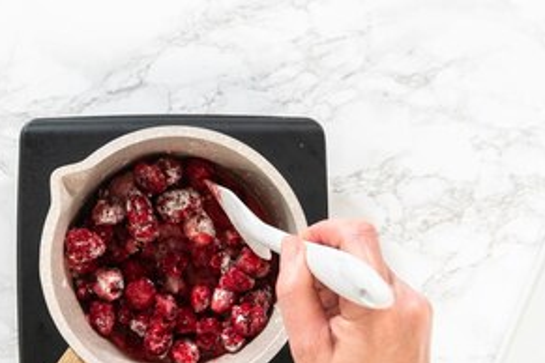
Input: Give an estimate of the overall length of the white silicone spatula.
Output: 13.6 cm
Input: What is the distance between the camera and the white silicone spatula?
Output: 100.9 cm
